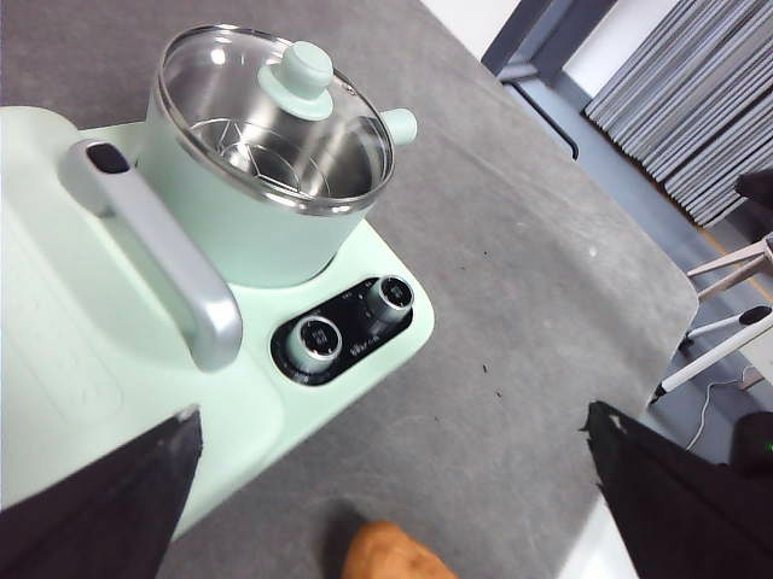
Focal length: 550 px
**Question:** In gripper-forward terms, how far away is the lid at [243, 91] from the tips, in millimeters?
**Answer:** Something like 327 mm.

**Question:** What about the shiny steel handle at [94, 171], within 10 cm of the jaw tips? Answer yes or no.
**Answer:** no

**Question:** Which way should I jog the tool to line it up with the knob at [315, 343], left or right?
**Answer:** Should be left.

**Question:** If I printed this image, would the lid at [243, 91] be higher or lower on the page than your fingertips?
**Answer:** In the image, the lid at [243, 91] appears higher than the fingertips.

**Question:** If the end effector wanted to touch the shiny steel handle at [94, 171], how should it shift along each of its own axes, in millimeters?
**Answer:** Go 155 mm left, 29 mm up and 181 mm forward.

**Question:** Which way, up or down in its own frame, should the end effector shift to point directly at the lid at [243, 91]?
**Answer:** In the gripper frame, the vertical direction toward the lid at [243, 91] is up.

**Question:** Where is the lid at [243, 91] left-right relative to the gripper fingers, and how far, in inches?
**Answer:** That's 4.5 in left.

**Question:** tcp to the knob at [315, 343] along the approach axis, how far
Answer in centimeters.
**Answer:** The knob at [315, 343]: 21.1 cm.

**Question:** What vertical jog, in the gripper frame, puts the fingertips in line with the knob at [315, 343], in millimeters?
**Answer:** The TCP, moving up or down in the gripper frame to center on the knob at [315, 343], needs to go 83 mm down.

